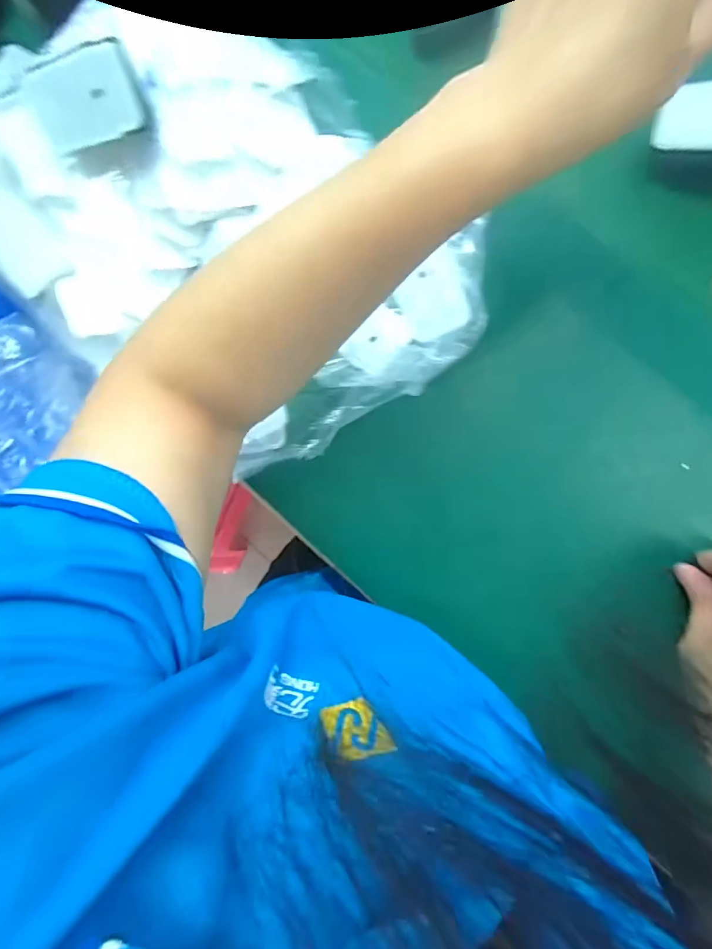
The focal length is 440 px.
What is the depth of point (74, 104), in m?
0.274
